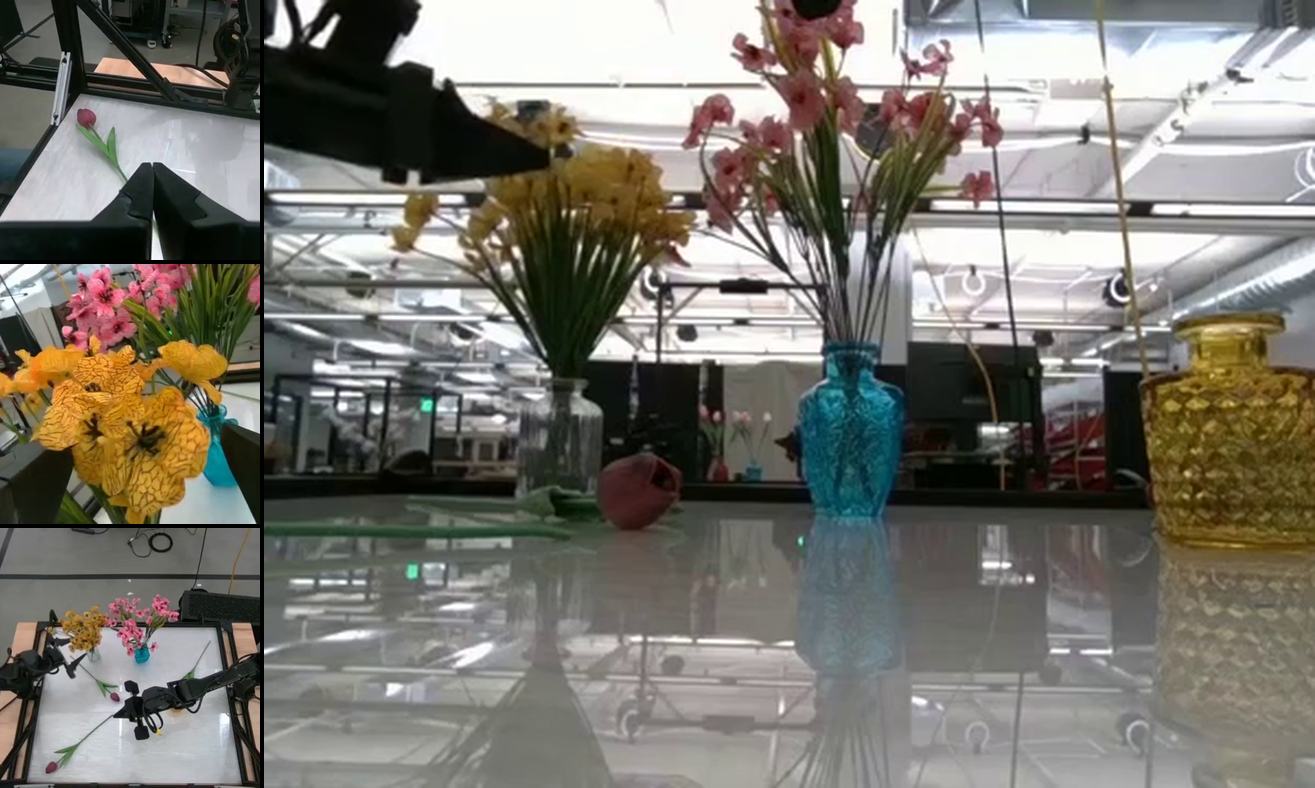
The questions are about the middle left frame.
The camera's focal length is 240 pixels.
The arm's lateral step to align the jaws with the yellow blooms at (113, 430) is 16 mm left.
